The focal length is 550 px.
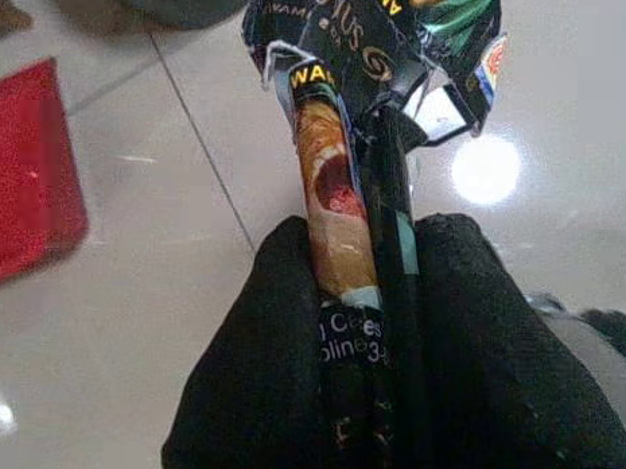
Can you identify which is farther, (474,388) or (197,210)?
(197,210)

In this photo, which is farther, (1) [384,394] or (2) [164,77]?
(2) [164,77]

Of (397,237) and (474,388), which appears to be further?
(397,237)

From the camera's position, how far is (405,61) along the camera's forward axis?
0.119 m

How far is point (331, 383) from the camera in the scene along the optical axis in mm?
70

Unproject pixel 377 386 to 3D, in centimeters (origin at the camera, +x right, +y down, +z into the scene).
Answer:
(0.8, 1.9, 7.0)

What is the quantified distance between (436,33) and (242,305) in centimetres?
8.0

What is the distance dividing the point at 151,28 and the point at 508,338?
669 mm

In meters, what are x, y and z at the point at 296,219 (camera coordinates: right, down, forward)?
(-0.003, -0.003, 0.095)

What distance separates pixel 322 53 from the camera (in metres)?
0.113

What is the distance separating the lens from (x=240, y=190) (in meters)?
0.640

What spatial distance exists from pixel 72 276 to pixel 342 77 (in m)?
0.646

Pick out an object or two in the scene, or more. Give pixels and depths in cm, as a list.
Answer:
- crumpled wrapper (380, 19): 11.6 cm

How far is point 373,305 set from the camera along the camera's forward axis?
3.00 inches

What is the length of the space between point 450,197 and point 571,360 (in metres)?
0.546

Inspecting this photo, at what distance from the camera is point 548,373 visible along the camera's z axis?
0.204ft

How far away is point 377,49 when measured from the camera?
0.383ft

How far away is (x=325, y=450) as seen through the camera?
66 mm
